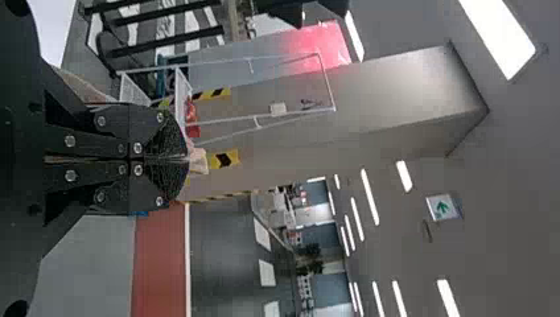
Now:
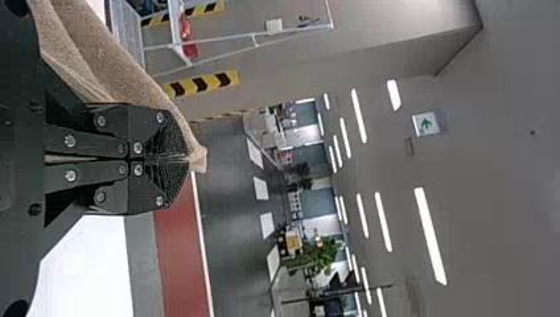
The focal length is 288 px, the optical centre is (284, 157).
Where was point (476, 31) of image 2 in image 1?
[482, 114]
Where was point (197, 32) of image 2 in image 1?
[202, 114]
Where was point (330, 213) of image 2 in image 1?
[344, 302]
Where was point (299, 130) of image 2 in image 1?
[309, 208]
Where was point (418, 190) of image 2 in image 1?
[441, 283]
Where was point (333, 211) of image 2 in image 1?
[347, 300]
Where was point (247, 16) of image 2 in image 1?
[252, 100]
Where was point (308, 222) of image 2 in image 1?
[319, 312]
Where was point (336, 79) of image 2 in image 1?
[341, 161]
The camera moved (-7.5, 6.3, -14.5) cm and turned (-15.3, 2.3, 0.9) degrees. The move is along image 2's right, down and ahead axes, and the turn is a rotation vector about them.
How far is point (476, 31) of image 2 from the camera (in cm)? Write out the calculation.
Match in image 1: (482, 114)
Lens distortion: small
Corrected for the turn = (482, 114) rotated by (15.3, -2.3, -0.9) degrees = (479, 29)
Parallax in x = 479 - 476 = 3 px, too small to triangulate
Depth by eye: about 216.4 cm
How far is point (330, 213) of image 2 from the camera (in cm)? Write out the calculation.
Match in image 1: (344, 302)
Lens distortion: small
Corrected for the turn = (344, 302) rotated by (15.3, -2.3, -0.9) degrees = (329, 214)
Parallax in x = 329 - 330 = -1 px, too small to triangulate
Depth by eye: about 1126.6 cm
